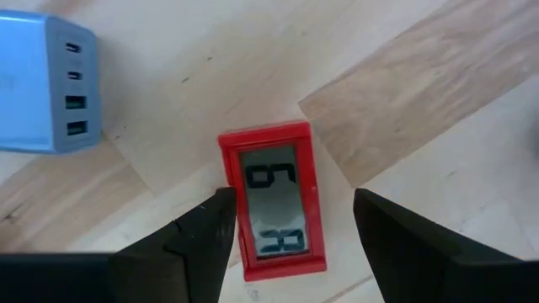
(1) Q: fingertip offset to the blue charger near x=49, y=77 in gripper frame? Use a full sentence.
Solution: Your fingertips get to the blue charger near x=49, y=77 if you move the hand 0.079 metres to the left, 0.048 metres up and 0.009 metres back.
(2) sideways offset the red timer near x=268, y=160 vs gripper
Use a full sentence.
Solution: Compared with the fingertips, the red timer near x=268, y=160 sits off to the side by 0.011 metres to the left.
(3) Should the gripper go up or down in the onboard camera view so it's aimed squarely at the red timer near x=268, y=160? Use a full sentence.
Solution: From the wrist cam's viewpoint, getting the tool on the red timer near x=268, y=160 means going up.
